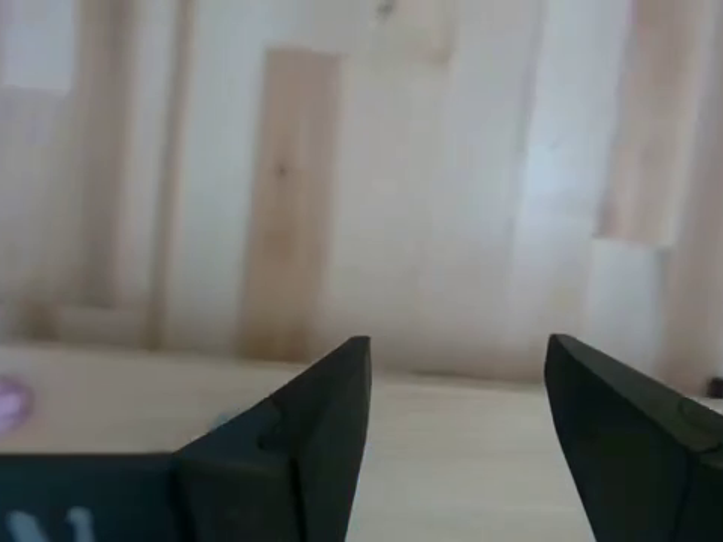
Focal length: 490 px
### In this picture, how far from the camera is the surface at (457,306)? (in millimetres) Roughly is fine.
About 248 millimetres.

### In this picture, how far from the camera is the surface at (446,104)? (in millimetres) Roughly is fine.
About 240 millimetres.

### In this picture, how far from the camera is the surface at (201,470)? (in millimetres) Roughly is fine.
About 40 millimetres.

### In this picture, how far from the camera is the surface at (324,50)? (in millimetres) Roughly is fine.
About 240 millimetres.

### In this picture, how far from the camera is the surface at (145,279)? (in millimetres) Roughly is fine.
About 253 millimetres.

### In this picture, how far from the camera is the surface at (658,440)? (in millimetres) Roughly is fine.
About 60 millimetres.

